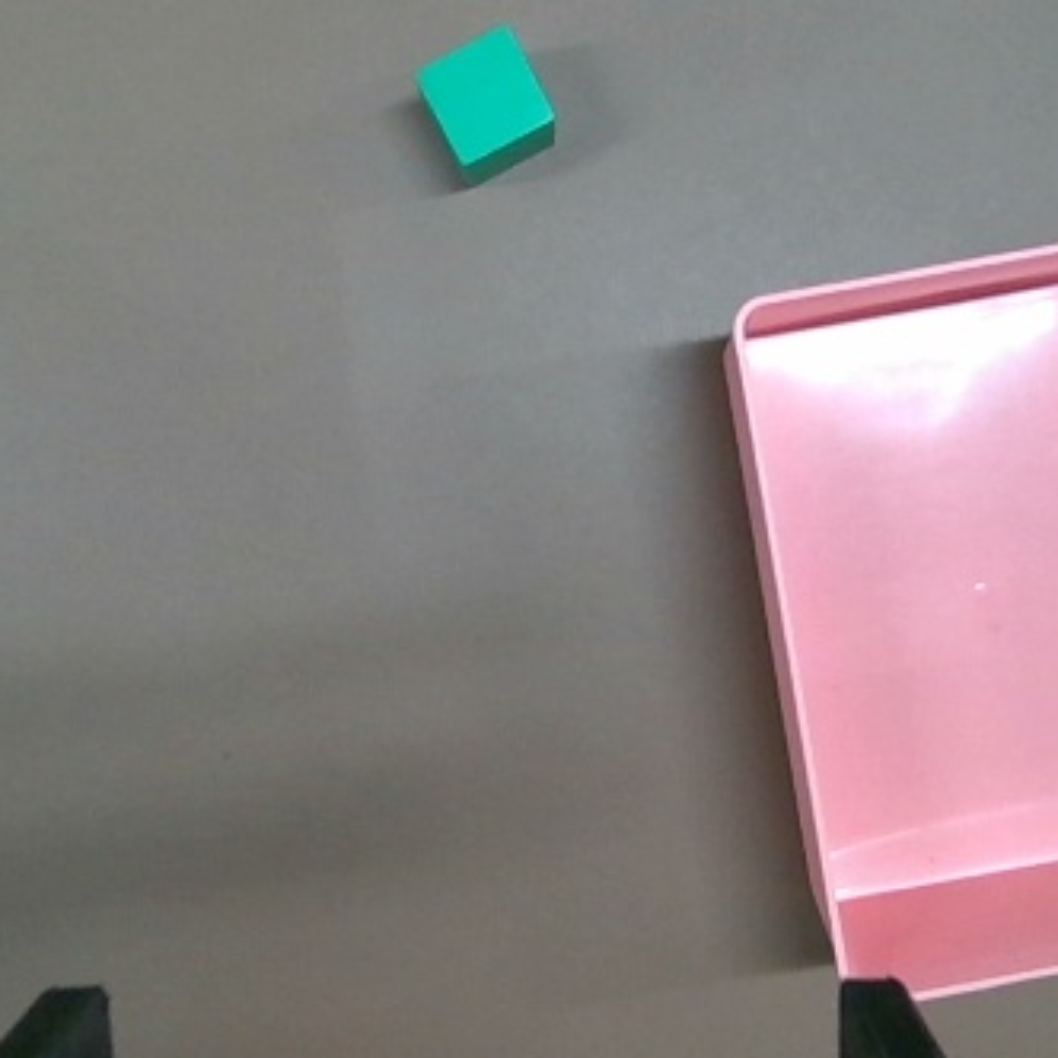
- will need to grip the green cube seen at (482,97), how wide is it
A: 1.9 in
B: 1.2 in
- A
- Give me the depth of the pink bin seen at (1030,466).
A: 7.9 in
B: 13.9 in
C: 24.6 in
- C
